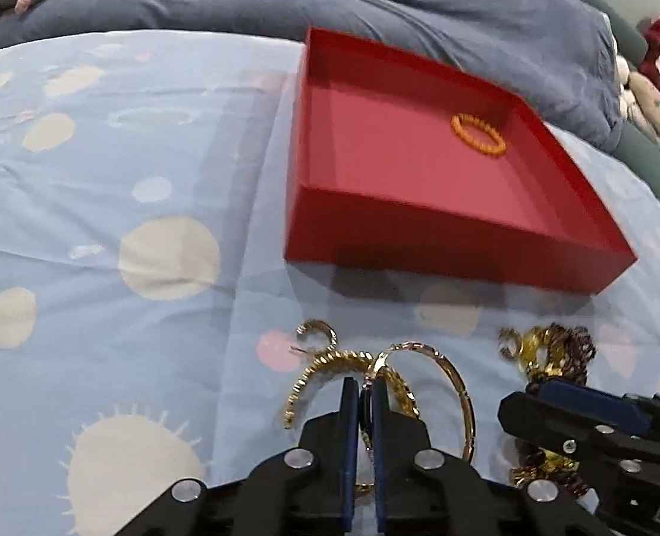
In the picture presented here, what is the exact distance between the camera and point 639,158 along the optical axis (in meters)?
0.877

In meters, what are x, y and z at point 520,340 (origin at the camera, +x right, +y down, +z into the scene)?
(0.108, 0.040, 0.185)

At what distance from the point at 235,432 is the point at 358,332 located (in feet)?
0.237

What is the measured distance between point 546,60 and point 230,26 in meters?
0.995

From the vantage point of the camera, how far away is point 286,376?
0.146 meters

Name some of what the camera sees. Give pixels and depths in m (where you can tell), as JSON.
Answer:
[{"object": "red open box", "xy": [424, 238], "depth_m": 0.171}, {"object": "orange bead bracelet", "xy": [477, 134]}, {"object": "gold bangle", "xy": [333, 360]}]

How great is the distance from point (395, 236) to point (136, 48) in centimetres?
35.5

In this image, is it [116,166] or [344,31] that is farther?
[344,31]

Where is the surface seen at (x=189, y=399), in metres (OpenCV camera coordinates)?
(-0.056, 0.050, 0.130)

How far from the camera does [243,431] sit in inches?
5.04

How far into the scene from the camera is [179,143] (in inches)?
8.59

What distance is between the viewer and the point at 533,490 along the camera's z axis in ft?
0.188

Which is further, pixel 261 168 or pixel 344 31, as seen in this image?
pixel 344 31

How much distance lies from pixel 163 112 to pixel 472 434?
0.928 feet

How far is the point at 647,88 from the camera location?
3.681 feet

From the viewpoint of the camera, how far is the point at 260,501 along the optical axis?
62 mm

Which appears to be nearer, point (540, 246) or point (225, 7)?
point (540, 246)

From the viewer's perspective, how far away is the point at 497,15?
93.1 centimetres
